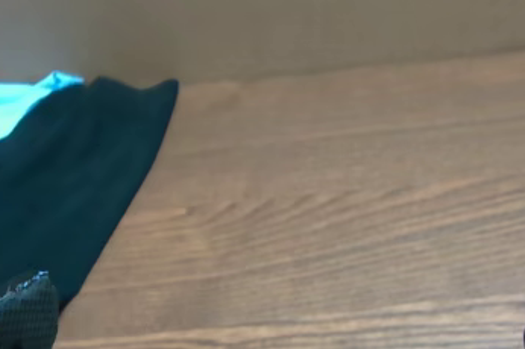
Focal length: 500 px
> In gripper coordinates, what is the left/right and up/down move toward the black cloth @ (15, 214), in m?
0.222 m left and 0.162 m down
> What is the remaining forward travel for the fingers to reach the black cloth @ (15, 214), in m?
approximately 0.245 m
